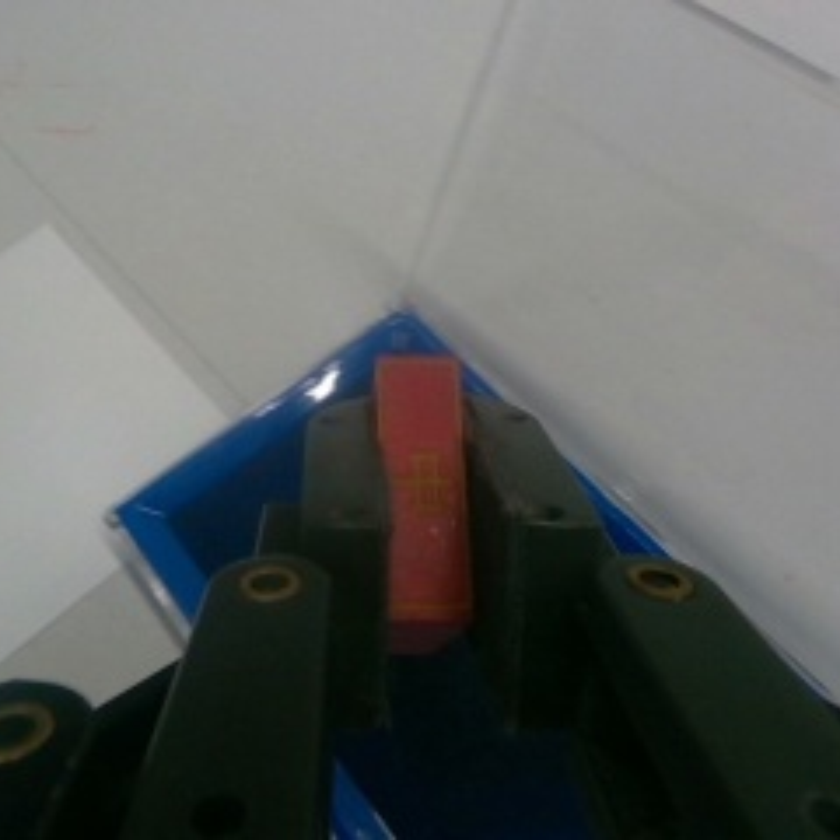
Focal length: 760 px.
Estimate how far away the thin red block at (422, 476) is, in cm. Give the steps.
Actual size: about 3.9 cm
Edges: (417, 357), (430, 650)
Apparent size = sqrt((430 - 417)^2 + (650 - 357)^2) = 293 px
Depth = focal length * actual size / apparent size = 760 * 3.9 / 293 = 10.1 cm
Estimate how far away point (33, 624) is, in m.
0.170
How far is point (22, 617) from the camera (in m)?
0.171
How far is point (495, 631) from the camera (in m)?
0.080
